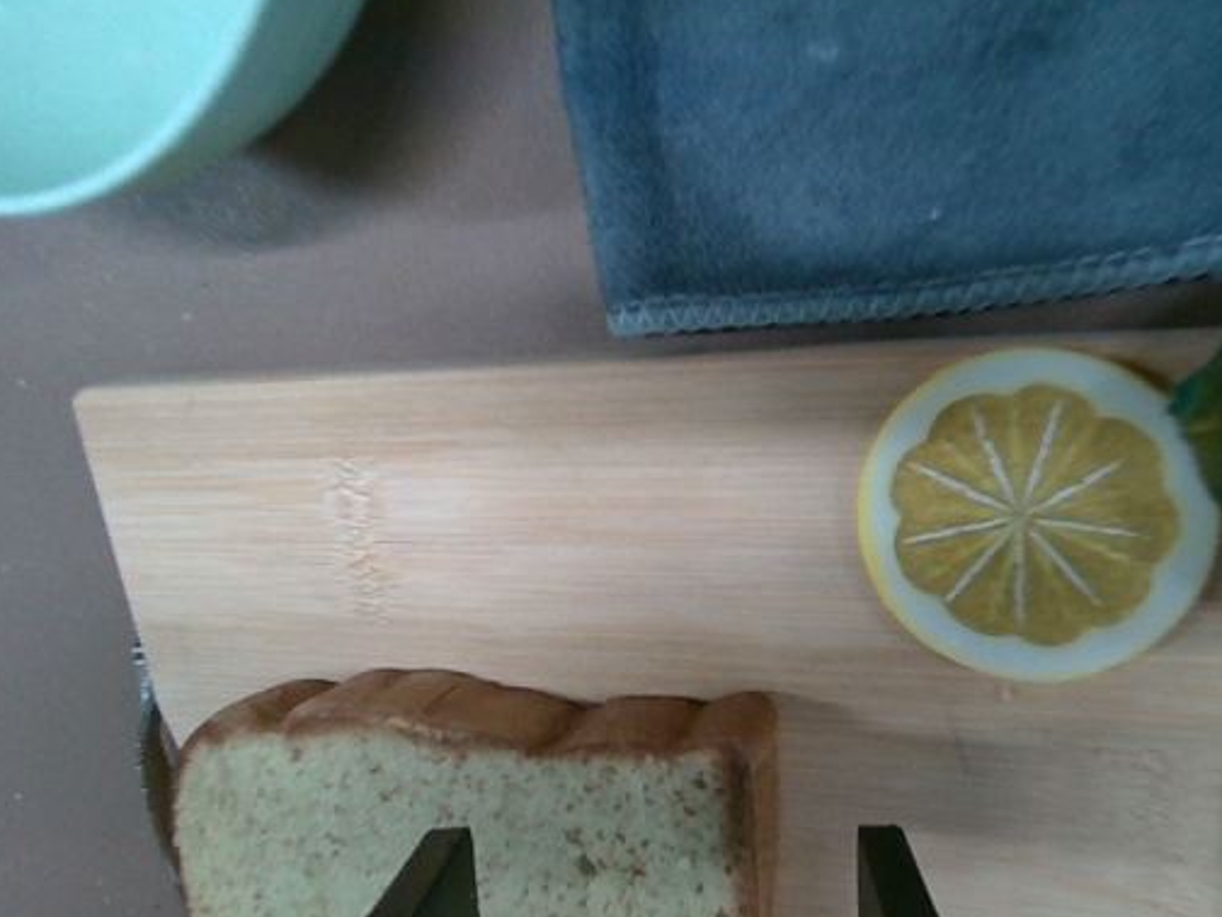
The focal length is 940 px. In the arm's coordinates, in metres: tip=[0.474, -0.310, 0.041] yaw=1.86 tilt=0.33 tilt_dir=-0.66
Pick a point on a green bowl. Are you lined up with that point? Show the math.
Green bowl: pixel (117, 61)
Spot straight below the gripper: (691, 813)
Error right in the image ≈ -0.113 m
Error up in the image ≈ 0.137 m
Image right, in the arm's axes = (cos(yaw), sin(yaw)) = (cos(1.86), sin(1.86)) = (-0.285, 0.958)
Image up, in the arm's axes = (-sin(yaw), cos(yaw)) = (-0.958, -0.285)
Move = error right × image right + error up × image up = -0.113 × (-0.285, 0.958) + 0.137 × (-0.958, -0.285) = (-0.099, -0.147) m
Target = tip + move = (0.474, -0.310) + (-0.099, -0.147) = (0.375, -0.457) m
Length of the move = √((-0.099)² + (-0.147)²) = 0.177 m
Lined up (within 0.02 m)? 0.177 ≥ 0.02, so no
